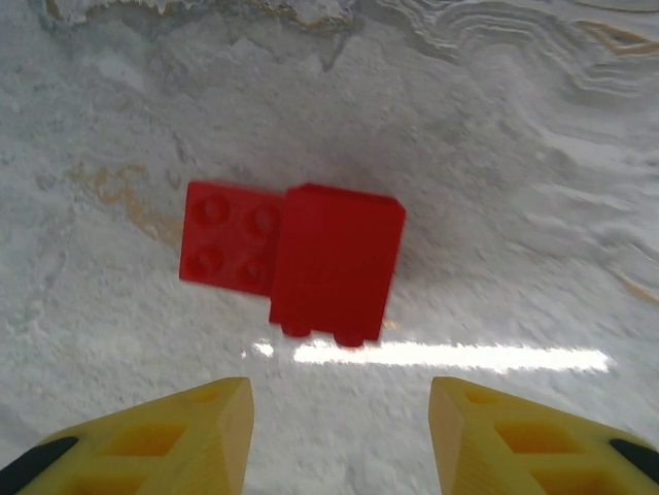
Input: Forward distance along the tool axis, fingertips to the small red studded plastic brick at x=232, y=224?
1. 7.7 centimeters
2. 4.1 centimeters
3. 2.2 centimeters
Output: 2. 4.1 centimeters
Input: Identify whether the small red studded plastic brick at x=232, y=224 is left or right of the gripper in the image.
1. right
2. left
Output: 2. left
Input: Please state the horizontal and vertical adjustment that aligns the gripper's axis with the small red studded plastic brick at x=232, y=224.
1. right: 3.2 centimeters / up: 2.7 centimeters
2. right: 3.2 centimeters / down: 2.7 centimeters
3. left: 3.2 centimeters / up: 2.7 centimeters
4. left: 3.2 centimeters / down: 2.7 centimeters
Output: 3. left: 3.2 centimeters / up: 2.7 centimeters
